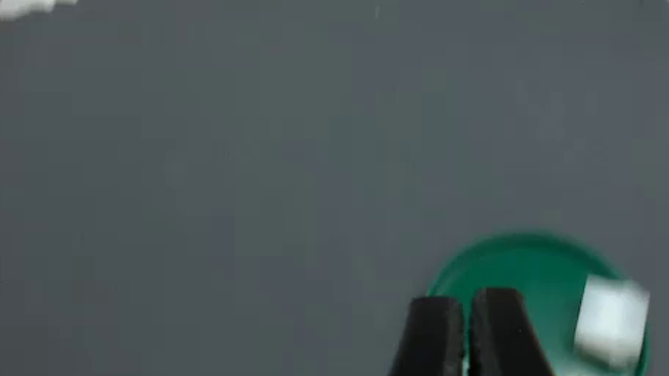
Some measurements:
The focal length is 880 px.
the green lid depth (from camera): 353 millimetres
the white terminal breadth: 24 millimetres
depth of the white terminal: 335 millimetres
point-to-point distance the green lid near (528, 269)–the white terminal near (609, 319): 37 millimetres
